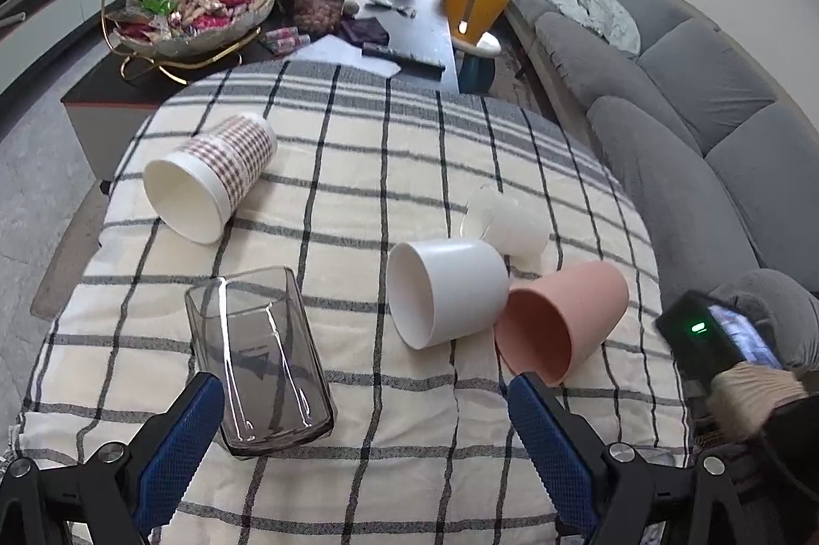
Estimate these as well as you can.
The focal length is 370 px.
### If the white cup at (x=446, y=290) stays put and the checked paper cup at (x=212, y=172) is nudged so they separate, which way is the checked paper cup at (x=212, y=172) nudged, left or right, as the camera sees it?
left

### Using screen coordinates where y increases downward, is the dy needed to move a cursor from the checked paper cup at (x=212, y=172) to the white cup at (x=446, y=290) positive or negative?
positive

